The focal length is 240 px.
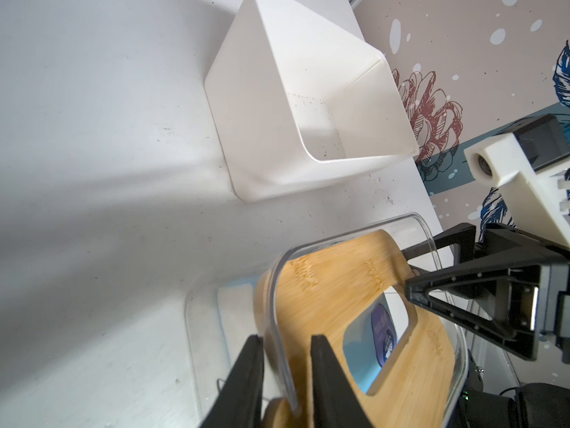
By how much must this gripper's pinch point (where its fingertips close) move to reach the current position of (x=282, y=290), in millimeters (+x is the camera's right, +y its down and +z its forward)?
(-3, -16, 13)

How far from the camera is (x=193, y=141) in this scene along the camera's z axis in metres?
0.21

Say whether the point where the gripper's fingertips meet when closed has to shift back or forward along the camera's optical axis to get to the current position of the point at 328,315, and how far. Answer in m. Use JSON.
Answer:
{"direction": "forward", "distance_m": 0.021}

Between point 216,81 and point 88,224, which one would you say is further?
point 216,81

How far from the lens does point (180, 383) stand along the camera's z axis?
0.16 m

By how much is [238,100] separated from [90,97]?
0.10 m

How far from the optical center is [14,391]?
11.7cm

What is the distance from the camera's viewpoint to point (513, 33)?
0.43 meters

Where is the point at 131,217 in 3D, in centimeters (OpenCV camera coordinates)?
(-10.3, 0.2, 16.4)

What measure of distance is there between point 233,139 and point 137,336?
0.15m

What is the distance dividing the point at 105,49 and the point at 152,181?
10.1 centimetres

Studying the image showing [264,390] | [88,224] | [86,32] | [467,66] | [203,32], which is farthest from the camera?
[467,66]

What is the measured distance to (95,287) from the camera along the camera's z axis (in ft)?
0.47

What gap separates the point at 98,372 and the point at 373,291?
0.16 m

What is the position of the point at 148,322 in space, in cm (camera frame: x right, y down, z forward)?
(-8.7, 6.4, 15.6)

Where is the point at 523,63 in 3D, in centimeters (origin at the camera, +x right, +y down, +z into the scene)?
(44.6, -26.2, 43.1)

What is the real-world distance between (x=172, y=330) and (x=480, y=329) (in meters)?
0.21

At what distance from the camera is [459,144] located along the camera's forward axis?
0.54 metres

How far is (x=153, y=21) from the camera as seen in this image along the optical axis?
21.2cm

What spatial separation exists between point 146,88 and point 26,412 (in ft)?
0.65

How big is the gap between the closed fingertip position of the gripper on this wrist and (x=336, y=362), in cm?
2.3

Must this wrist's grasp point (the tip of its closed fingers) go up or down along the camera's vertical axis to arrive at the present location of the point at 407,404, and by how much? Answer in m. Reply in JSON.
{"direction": "down", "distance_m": 0.042}

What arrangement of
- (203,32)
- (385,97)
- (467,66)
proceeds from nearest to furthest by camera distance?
1. (203,32)
2. (385,97)
3. (467,66)

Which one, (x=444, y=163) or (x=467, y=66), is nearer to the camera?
(x=467, y=66)

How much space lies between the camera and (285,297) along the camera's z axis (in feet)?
0.35

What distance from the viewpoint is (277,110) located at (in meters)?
0.16
